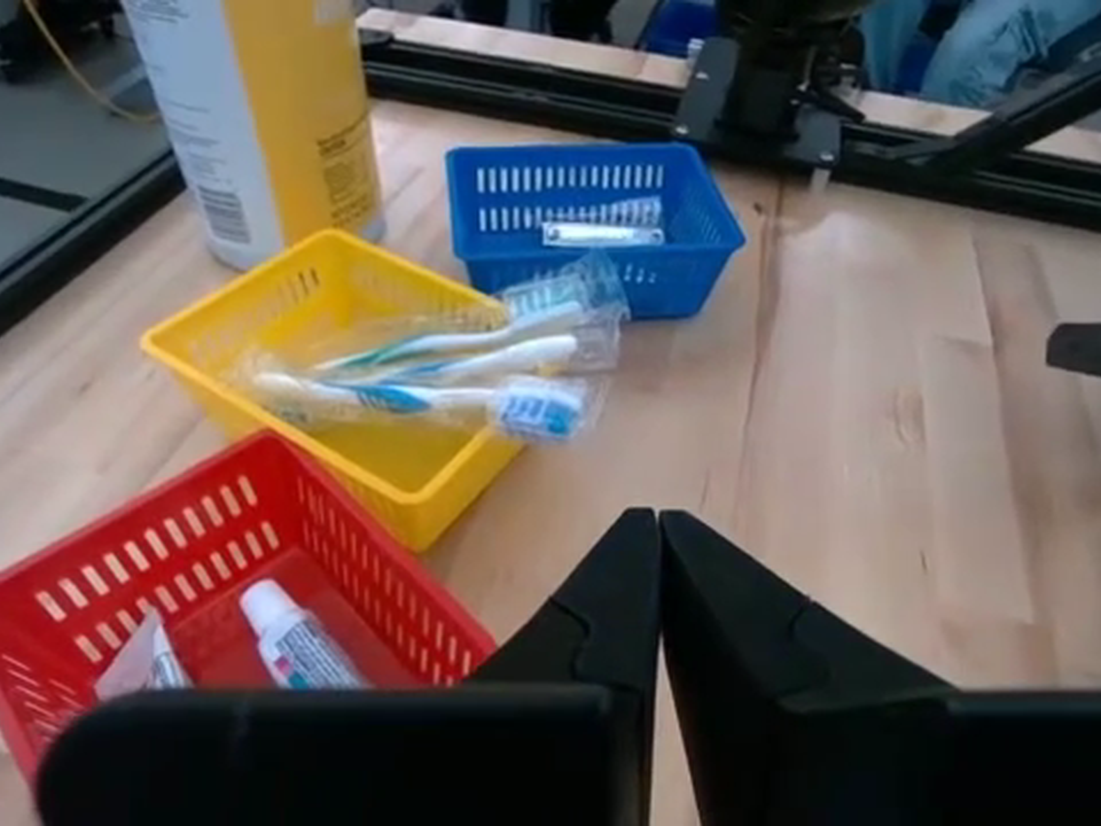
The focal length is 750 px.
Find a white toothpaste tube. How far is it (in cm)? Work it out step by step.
Position in the image: (303, 657)
Opposite edges: (268, 670), (319, 627)
Apparent span = √((319 − 268)² + (670 − 627)²) = 67 px
Physical span ≈ 2.2 cm
Depth = focal length × physical span ÷ apparent span = 750 × 2.2 ÷ 67 = 24.6 cm
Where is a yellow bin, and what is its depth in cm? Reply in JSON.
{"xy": [232, 322], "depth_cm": 33.9}
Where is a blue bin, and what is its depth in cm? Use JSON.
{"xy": [519, 184], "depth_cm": 45.3}
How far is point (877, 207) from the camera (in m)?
0.535
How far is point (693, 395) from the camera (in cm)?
39.0
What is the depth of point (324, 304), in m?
0.382
